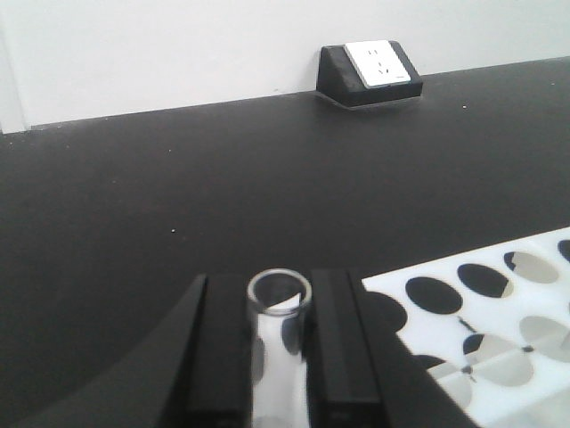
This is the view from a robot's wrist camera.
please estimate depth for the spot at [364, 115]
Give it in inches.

The spot at [364, 115] sits about 24.7 inches away.

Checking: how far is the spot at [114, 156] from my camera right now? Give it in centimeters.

Close to 48.0 centimeters.

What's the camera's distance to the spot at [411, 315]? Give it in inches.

Around 6.9 inches.

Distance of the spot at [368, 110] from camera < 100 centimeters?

Yes

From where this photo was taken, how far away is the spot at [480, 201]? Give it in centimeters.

Maybe 44.0 centimeters.

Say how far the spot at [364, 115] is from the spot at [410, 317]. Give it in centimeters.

Just about 48.9 centimeters.

